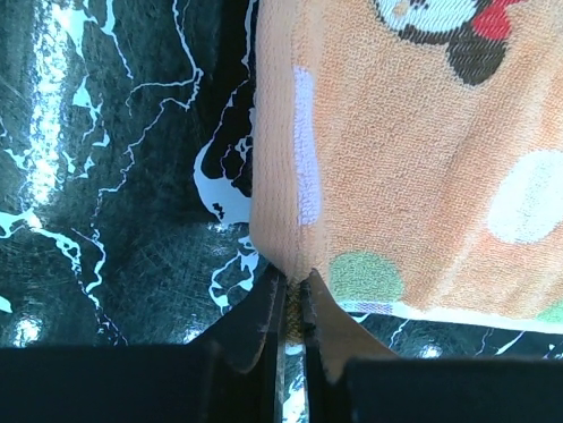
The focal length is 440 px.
Question: What's the depth to pixel (269, 272) in centimetres? Roughly is fine.
Answer: 13

Question: What's the depth to pixel (135, 130) in centimetres? Roughly is fine.
Answer: 14

Question: What's the depth to pixel (244, 329) in centimetres? Roughly is fine.
Answer: 9

Question: What's the depth to pixel (13, 167) in centimetres? Roughly is fine.
Answer: 14

Question: What's the depth to pixel (484, 135) in centimetres? Roughly is fine.
Answer: 16

Question: What's the depth to pixel (228, 113) in centimetres? Roughly is fine.
Answer: 14

Question: What's the depth to pixel (412, 203) in centimetres? Roughly is fine.
Answer: 17

Question: Can you measure pixel (269, 272) to pixel (135, 130) in centimetres? Roughly is fine.
Answer: 6

